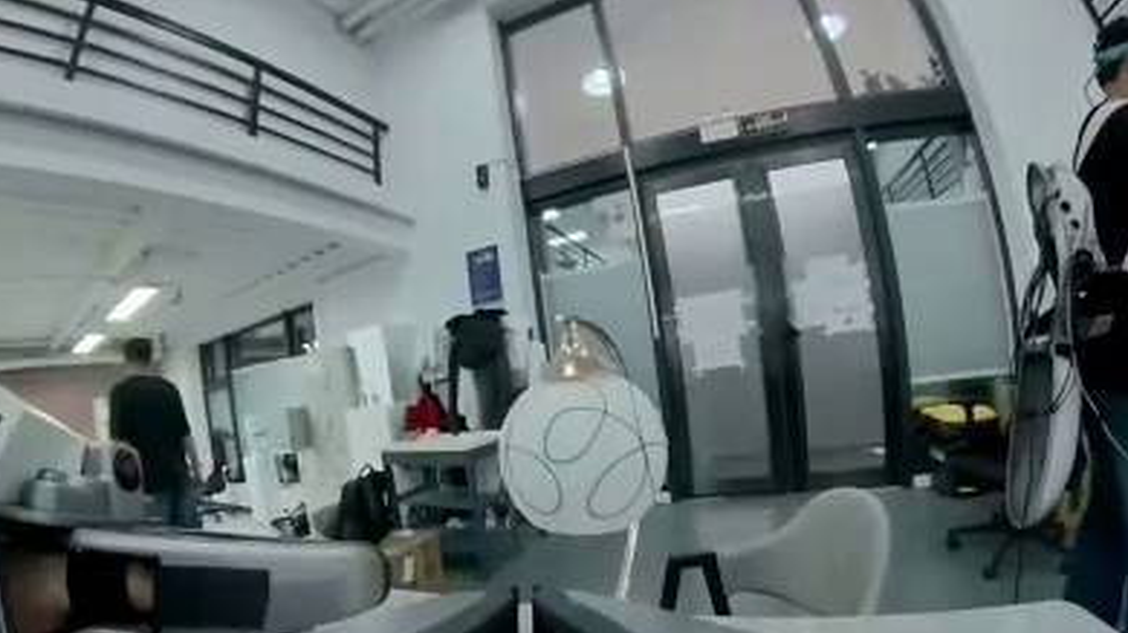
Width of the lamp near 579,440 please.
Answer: That'd be about 11.5 cm.
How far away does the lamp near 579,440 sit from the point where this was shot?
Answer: It's 28.3 cm away.
